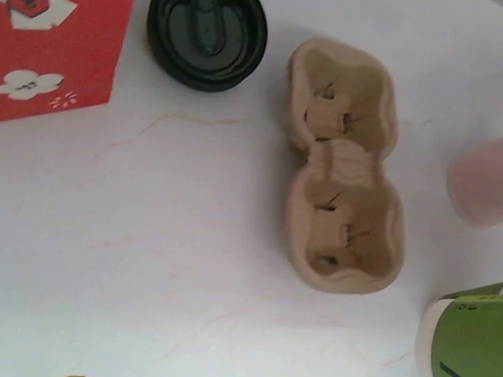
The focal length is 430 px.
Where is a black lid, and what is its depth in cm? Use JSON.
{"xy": [206, 29], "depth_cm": 34.9}
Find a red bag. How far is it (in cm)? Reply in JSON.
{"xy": [31, 38], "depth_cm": 21.8}
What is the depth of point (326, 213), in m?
0.39
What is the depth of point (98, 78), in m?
0.28
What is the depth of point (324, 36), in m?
0.44
